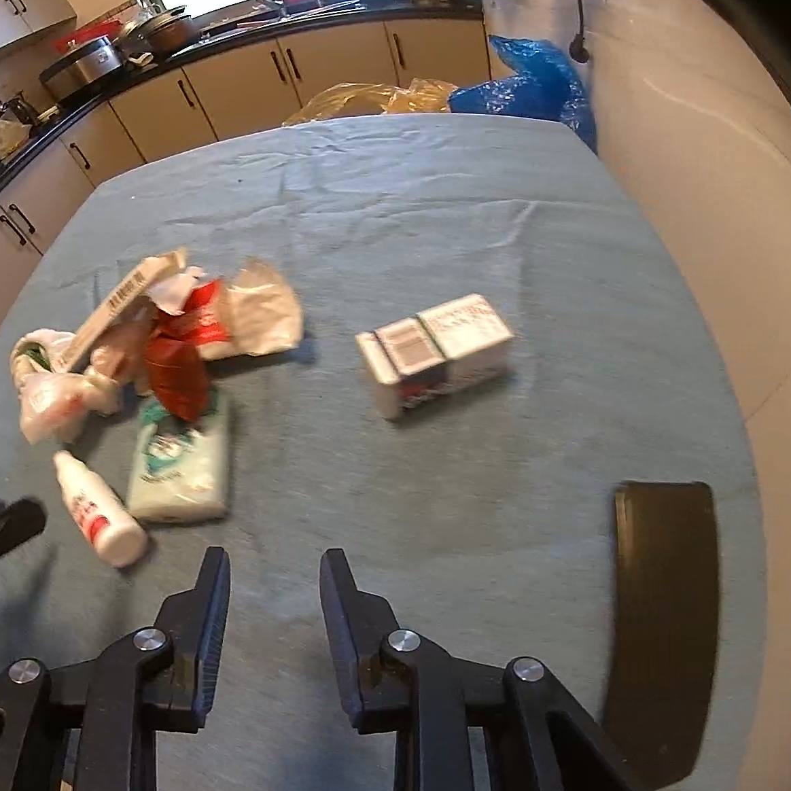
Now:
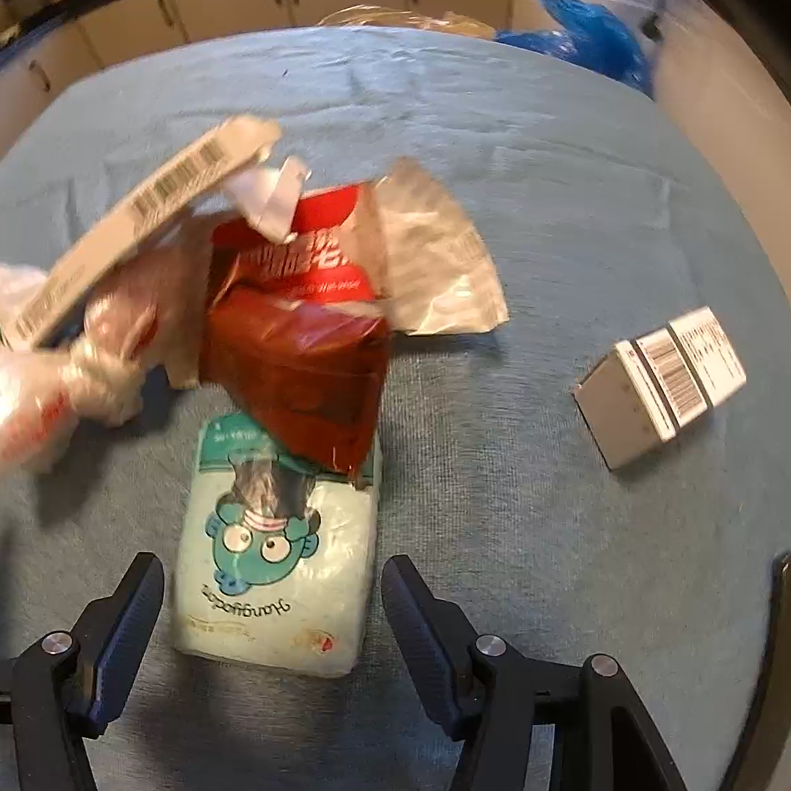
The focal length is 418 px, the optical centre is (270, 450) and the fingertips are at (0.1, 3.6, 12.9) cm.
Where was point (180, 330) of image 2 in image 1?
[141, 366]
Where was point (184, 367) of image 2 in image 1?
[146, 385]
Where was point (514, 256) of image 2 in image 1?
[349, 298]
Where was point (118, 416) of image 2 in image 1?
[108, 410]
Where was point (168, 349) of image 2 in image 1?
[136, 376]
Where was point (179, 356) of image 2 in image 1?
[144, 380]
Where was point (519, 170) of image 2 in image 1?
[376, 234]
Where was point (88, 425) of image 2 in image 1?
[93, 415]
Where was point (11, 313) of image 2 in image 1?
[56, 355]
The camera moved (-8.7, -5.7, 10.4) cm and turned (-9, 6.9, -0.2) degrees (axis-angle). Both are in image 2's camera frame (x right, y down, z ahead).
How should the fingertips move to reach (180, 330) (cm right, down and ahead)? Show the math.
Match in image 1: (141, 366)
Lens distortion: too large to triangulate
Depth by eye ≈ 13.5 cm
Right of the camera ≈ -3.0 cm
Down from the camera ≈ -4.1 cm
Offset = (right, down, depth) - fingertips = (-3.0, -4.1, 13.5) - (0.1, 3.6, 12.9) = (-3.1, -7.7, 0.6) cm
If I closed now, would that point be between the fingertips? no
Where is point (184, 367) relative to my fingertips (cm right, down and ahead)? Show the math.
Match in image 1: (146, 385)
Lens distortion: too large to triangulate
Depth by eye ≈ 14.6 cm
Right of the camera = (x - centre x) × depth / focal length = (184 - 270) × 14.6 / 418 = -3.0 cm
Down from the camera = (y - centre y) × depth / focal length = (367 - 450) × 14.6 / 418 = -2.9 cm
Offset = (right, down, depth) - fingertips = (-3.0, -2.9, 14.6) - (0.1, 3.6, 12.9) = (-3.1, -6.5, 1.7) cm
If I closed now, would that point be between the fingertips? no
